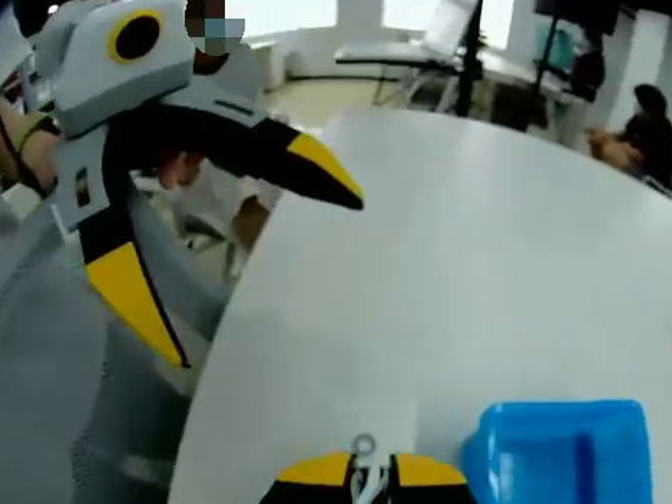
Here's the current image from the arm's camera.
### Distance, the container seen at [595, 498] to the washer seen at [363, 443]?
17.5 cm

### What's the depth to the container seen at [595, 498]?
9.1 cm

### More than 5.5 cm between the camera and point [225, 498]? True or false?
true

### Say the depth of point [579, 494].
9.9 cm

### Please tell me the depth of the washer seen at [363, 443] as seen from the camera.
15.2 cm

